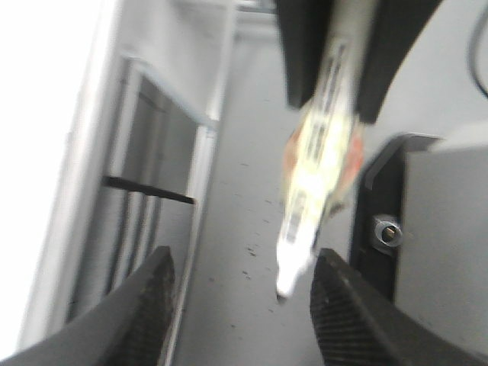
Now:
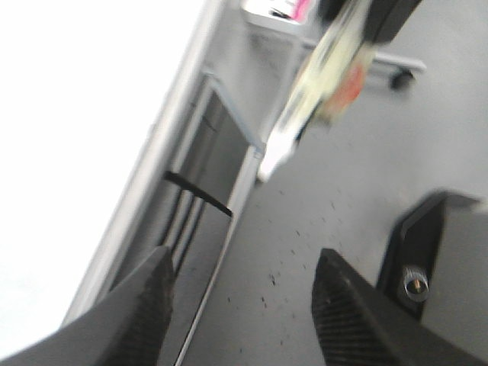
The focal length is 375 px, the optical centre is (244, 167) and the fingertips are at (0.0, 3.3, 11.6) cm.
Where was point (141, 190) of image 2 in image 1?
[71, 212]
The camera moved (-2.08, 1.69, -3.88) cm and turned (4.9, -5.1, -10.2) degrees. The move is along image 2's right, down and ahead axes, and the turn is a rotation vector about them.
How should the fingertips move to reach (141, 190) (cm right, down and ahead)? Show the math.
In image 1: (71, 212)
Lens distortion: small
Without the rotation = (71, 212) rotated by (-4.9, 5.1, 10.2) degrees = (101, 215)
Disparity in x = 101 − 141 = -40 px
Pixels from centre = 101 − 244 = -143 px
Depth = (focal length × move right − pixels from centre × move ahead) ÷ disparity = (375 × (-2.08) − (-143) × (-3.88)) ÷ (-40) = (-780 − 554.84) ÷ (-40) = -1334.84 ÷ (-40) = 33.4 cm
Right of the camera = (x − centre x) × depth ÷ focal length = (141 − 244) × 33.4 ÷ 375 = -9.2 cm
Down from the camera = (y − centre y) × depth ÷ focal length = (190 − 167) × 33.4 ÷ 375 = 2.0 cm
From the fingertips = (right, down, depth) − fingertips = (-9.2, 2.0, 33.4) − (0.0, 3.3, 11.6) = (-9.2, -1.3, 21.8) cm
Between the fingers? no
